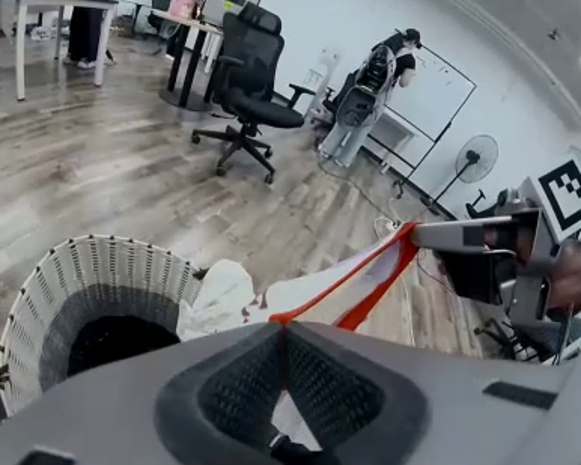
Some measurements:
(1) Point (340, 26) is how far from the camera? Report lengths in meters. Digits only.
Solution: 2.653
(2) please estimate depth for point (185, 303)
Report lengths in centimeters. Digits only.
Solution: 40.7
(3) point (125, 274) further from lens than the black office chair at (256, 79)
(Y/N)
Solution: N
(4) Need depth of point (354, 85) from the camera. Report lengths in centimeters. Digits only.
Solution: 188.2
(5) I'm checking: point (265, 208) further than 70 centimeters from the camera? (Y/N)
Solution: Y
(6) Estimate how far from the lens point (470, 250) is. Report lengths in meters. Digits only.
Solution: 0.186
